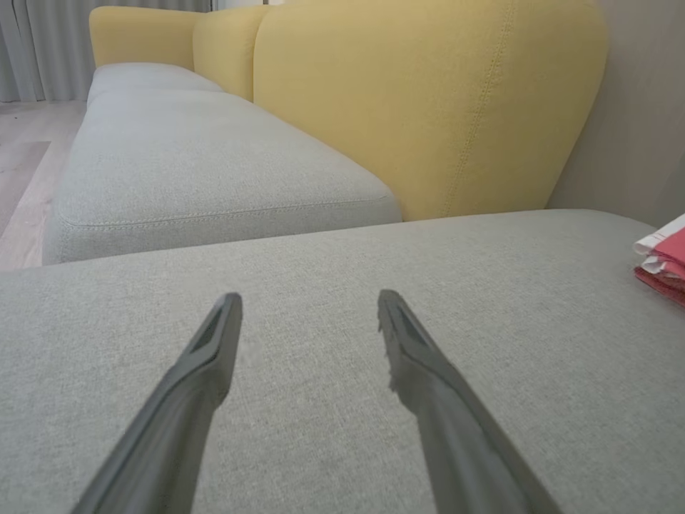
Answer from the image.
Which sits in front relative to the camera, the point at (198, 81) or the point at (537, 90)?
The point at (537, 90)
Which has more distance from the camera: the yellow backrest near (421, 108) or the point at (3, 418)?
The yellow backrest near (421, 108)
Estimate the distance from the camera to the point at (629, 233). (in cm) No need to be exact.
49 cm
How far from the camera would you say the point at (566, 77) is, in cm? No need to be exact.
59 cm
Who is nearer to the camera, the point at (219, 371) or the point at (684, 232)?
The point at (219, 371)
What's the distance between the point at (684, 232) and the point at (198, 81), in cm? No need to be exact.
184 cm
